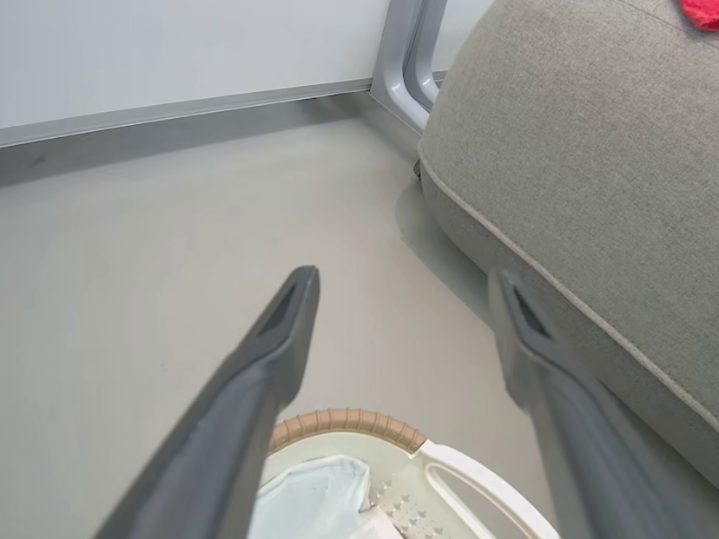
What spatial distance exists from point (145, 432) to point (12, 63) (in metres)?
0.33

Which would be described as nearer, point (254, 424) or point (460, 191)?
point (254, 424)

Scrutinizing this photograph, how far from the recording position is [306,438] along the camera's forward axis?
217 millimetres

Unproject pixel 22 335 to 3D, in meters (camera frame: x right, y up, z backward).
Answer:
(-0.276, -0.054, -0.360)

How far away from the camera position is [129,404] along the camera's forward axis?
346 mm

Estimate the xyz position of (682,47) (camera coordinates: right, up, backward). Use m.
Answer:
(0.223, 0.153, -0.266)

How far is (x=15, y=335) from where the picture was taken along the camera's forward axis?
0.36m

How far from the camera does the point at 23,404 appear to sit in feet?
1.08

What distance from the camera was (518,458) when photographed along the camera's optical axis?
15.14 inches

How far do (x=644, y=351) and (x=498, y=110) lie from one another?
241 mm

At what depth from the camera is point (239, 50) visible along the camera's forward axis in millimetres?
488

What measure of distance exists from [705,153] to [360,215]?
1.216 ft

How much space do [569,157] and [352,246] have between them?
0.867 feet

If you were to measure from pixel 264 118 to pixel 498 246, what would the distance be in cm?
41.6

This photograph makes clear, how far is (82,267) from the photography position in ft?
1.36

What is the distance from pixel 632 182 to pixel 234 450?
33.3 centimetres

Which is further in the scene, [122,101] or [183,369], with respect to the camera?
[122,101]

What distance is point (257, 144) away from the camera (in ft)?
1.97

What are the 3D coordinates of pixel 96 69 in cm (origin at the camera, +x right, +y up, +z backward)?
(-25.2, 19.2, -41.3)

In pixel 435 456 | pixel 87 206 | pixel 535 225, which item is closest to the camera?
pixel 435 456

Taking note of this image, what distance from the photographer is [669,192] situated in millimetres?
282

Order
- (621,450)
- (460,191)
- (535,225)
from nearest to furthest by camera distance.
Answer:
1. (621,450)
2. (535,225)
3. (460,191)

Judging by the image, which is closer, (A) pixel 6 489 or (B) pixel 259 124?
(A) pixel 6 489
